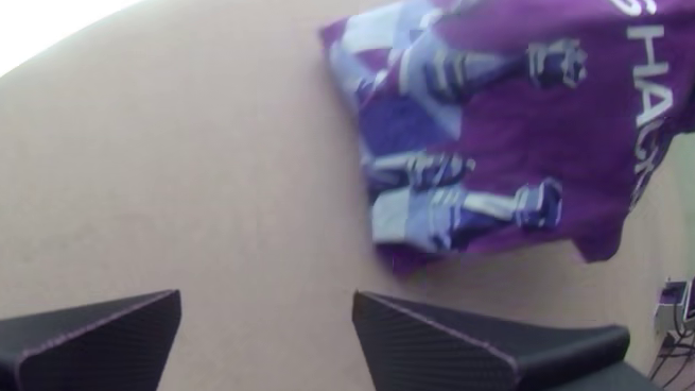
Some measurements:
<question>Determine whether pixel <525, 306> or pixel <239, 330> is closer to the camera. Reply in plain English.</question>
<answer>Checking pixel <525, 306> against pixel <239, 330>, the one with less depth is pixel <239, 330>.</answer>
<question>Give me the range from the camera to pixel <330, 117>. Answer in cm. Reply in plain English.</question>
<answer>Pixel <330, 117> is at a depth of 25.6 centimetres.</answer>
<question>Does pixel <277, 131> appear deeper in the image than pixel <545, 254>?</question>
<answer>no</answer>
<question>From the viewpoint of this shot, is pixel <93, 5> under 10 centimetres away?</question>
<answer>no</answer>
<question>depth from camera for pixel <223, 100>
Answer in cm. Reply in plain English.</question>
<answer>The z-distance from the camera to pixel <223, 100> is 22.9 centimetres.</answer>
